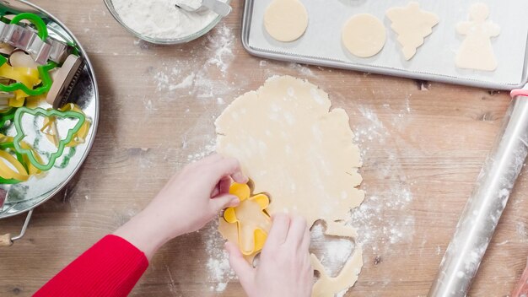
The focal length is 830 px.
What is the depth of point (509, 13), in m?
1.073
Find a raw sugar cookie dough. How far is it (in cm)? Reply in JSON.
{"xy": [363, 35], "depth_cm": 106.9}
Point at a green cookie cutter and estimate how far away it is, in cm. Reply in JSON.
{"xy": [61, 142], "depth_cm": 100.4}
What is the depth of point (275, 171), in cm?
106.5
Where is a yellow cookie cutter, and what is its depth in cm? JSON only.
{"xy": [234, 219], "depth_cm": 105.2}
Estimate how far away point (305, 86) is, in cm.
107.4
